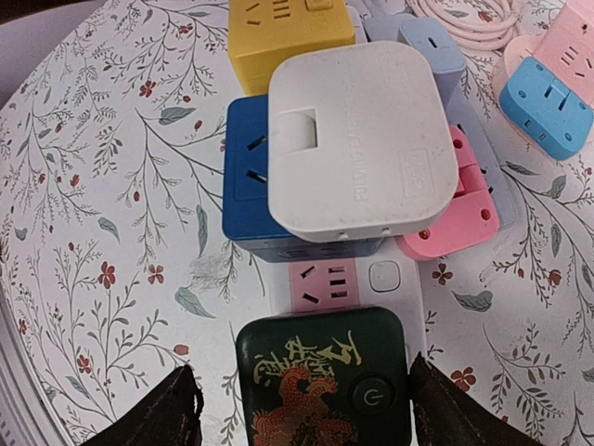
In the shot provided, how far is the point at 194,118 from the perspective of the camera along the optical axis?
0.23 meters

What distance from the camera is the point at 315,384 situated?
3.60 inches

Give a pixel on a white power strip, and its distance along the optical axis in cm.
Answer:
(390, 274), 15.3 cm

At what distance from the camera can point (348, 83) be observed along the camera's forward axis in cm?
9.4

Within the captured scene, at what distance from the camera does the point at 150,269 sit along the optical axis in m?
0.20

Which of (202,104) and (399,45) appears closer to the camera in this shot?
(399,45)

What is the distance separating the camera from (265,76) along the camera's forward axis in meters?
0.14

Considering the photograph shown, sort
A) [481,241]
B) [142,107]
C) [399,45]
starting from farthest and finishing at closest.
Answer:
[142,107] > [481,241] > [399,45]

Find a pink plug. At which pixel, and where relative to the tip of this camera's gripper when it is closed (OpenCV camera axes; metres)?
[455, 214], offset (0.074, -0.056, 0.047)

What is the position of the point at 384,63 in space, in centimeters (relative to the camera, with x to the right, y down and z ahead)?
(2.8, -5.1, 9.2)

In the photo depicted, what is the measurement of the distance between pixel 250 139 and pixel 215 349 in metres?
0.14

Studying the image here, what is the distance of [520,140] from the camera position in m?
0.19

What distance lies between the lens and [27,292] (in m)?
0.21

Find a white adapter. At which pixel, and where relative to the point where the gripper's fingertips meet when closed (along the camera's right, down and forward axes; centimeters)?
(357, 139), offset (1.6, -7.6, -0.5)

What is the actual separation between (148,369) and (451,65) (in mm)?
261

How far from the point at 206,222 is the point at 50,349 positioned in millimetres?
187

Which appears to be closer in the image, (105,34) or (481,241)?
(481,241)

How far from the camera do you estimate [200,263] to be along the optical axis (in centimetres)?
19.9

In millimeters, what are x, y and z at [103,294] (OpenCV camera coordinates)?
(-147, 55, 203)

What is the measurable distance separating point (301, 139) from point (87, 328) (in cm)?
22.3
